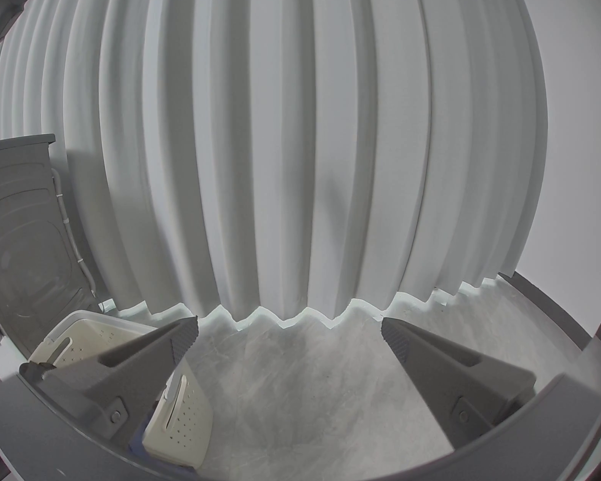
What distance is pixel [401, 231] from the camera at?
Depth: 0.683 m.

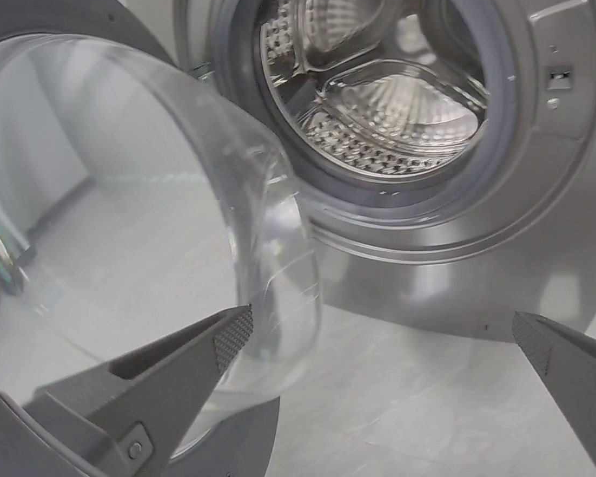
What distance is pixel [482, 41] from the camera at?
Depth: 0.127 m.

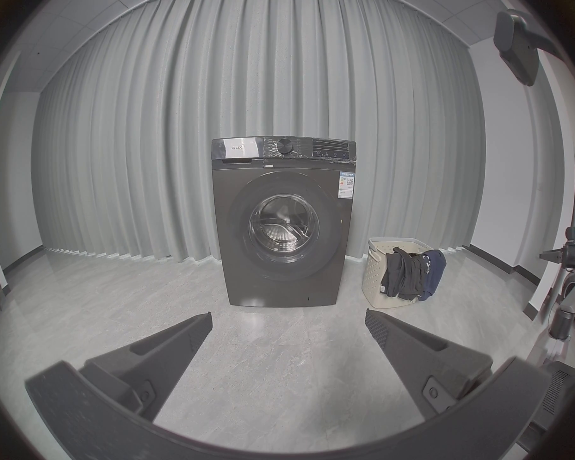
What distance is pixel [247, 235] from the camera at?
Depth: 0.677 m.

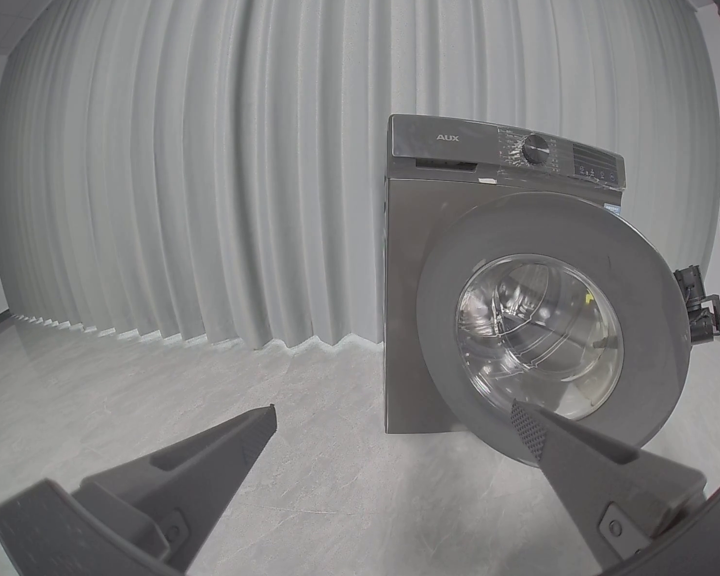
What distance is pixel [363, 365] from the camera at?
Depth: 1.040 m.

